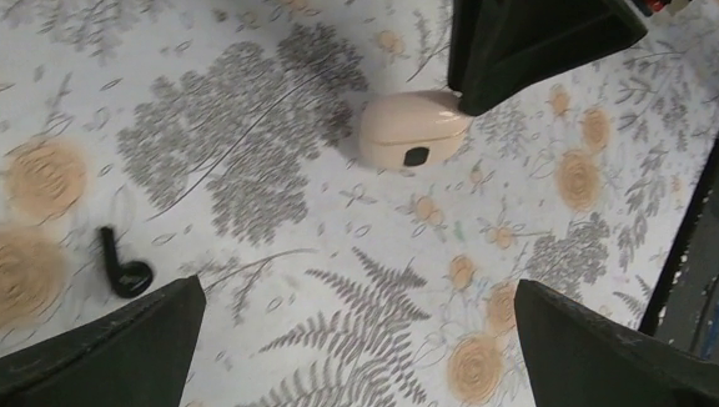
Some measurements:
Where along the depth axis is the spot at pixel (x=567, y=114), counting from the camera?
36.1 centimeters
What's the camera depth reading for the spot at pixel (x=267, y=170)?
26.0 centimeters
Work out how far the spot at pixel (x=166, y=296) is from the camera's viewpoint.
12.5 centimeters
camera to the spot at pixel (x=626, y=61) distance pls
39.4 centimeters
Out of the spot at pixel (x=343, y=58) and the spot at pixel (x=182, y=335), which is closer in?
The spot at pixel (x=182, y=335)
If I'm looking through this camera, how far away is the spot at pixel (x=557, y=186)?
35.1 centimeters
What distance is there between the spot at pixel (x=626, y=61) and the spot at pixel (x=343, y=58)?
23.3 centimeters
